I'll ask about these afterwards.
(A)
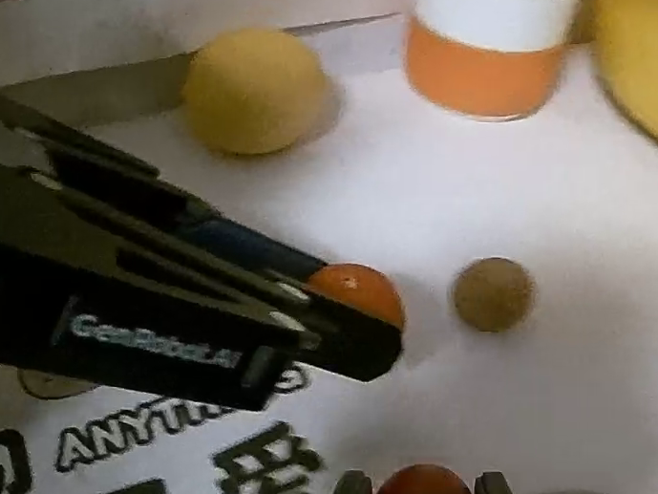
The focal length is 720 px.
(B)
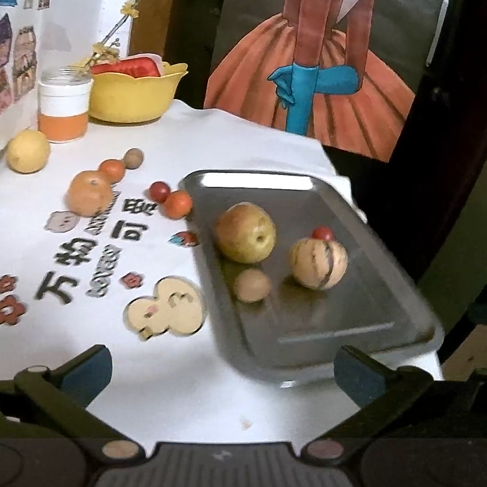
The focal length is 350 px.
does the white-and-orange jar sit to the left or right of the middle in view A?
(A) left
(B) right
B
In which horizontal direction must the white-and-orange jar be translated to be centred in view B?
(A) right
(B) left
A
